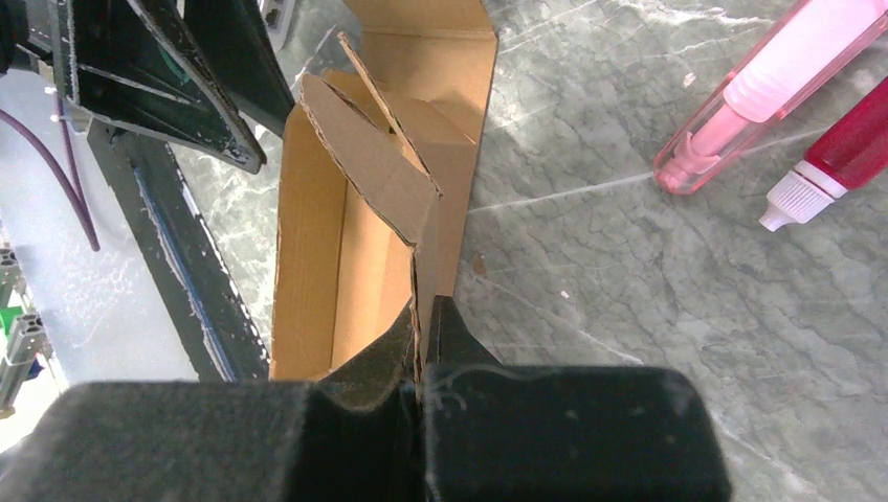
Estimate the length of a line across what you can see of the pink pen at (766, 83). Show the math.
True span ≈ 2.4 cm
Endpoints: (744, 59), (790, 111)
Apparent span = √((790 - 744)² + (111 - 59)²) = 69 px
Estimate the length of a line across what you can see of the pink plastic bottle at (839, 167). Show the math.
True span ≈ 2.0 cm
Endpoints: (815, 141), (858, 188)
Apparent span = √((858 - 815)² + (188 - 141)²) = 64 px
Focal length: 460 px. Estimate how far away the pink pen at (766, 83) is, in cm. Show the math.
Depth = focal length × true span / apparent span = 460 × 2.4 / 69 = 16.0 cm
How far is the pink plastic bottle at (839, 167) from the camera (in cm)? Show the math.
Depth = focal length × true span / apparent span = 460 × 2.0 / 64 = 14.4 cm
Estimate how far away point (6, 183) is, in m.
0.676
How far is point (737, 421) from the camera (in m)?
0.192
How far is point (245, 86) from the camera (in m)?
0.243
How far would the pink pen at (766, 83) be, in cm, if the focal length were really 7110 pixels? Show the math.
Depth = focal length × true span / apparent span = 7110 × 2.4 / 69 = 247.3 cm
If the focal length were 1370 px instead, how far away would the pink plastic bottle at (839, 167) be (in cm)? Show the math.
Depth = focal length × true span / apparent span = 1370 × 2.0 / 64 = 42.8 cm
